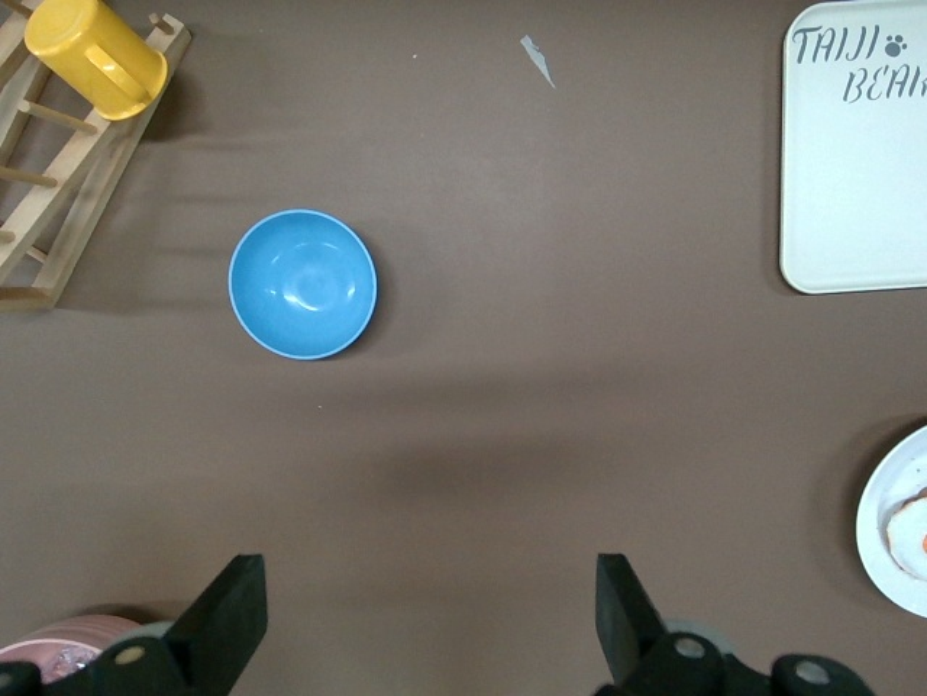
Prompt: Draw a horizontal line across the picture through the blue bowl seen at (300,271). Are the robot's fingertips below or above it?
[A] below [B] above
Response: [A] below

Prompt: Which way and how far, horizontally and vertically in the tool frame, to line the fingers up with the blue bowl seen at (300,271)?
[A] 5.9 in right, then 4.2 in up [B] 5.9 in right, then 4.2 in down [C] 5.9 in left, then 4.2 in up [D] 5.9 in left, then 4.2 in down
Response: [C] 5.9 in left, then 4.2 in up

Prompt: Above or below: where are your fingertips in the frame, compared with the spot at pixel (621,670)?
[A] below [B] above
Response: [B] above

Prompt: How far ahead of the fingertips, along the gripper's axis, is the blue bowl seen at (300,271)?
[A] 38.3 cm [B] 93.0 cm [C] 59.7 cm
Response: [A] 38.3 cm

